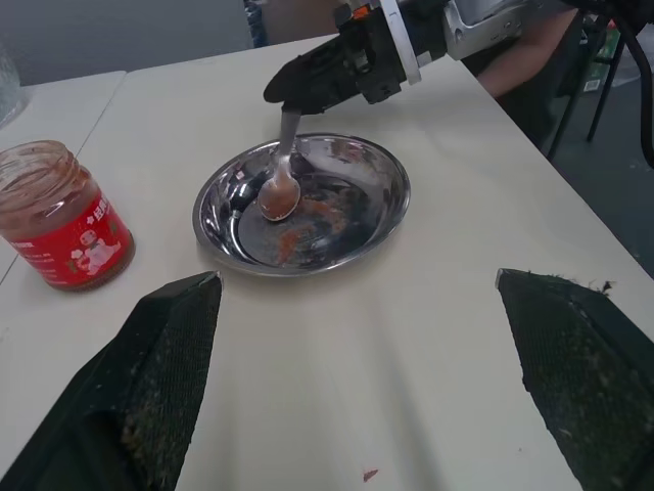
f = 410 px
Measure the straight-line distance from the spot at pixel (198, 255) to the spoon at (278, 190).
7.2cm.
In this picture, how far from the camera is the spoon at (278, 190)?
29.4cm.
I want to know how far the spot at pixel (559, 361) is from the camera.
7.5cm.
between the spot at pixel (181, 239) and the spot at pixel (283, 285) which is further from camera
The spot at pixel (181, 239).
